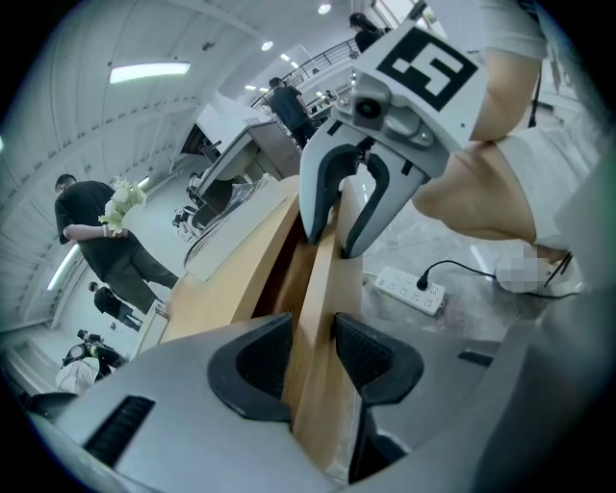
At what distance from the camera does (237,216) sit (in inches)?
7.07

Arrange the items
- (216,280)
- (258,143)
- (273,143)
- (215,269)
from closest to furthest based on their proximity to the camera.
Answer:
1. (216,280)
2. (215,269)
3. (258,143)
4. (273,143)

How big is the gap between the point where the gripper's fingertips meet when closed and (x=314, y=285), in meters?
0.023

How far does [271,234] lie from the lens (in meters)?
0.152

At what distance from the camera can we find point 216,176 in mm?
891

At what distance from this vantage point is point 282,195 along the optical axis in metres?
0.209

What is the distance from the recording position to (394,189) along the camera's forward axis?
10.3cm

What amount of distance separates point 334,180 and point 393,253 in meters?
0.516

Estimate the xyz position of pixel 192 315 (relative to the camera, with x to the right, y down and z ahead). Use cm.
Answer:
(-14.1, 8.3, 13.3)

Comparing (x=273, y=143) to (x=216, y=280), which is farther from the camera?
(x=273, y=143)

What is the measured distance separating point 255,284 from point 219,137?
4.305 meters

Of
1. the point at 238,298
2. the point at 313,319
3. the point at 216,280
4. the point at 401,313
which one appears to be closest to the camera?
the point at 313,319

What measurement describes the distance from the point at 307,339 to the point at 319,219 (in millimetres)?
94

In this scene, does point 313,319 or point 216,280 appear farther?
point 216,280

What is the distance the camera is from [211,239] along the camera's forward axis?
0.553 ft

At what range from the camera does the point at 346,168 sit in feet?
0.482

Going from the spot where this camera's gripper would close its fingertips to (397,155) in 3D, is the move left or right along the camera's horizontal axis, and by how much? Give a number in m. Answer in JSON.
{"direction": "right", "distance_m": 0.062}

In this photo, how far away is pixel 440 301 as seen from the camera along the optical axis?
0.326m

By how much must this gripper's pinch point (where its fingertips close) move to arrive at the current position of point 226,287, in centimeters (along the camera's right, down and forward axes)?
(-9.4, -1.0, 2.3)

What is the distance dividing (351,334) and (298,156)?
49.92 inches

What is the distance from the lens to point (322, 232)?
0.142 meters

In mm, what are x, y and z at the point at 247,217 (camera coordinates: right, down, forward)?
(-87, -38, 188)

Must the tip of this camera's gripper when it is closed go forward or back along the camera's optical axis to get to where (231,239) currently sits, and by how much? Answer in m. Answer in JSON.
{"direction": "forward", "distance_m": 0.073}

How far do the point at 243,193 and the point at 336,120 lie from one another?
265 mm

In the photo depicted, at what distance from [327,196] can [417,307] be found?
44.7 cm

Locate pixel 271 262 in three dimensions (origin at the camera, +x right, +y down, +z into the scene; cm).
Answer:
(-3.8, 1.7, 13.7)

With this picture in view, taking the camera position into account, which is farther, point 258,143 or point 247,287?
point 258,143
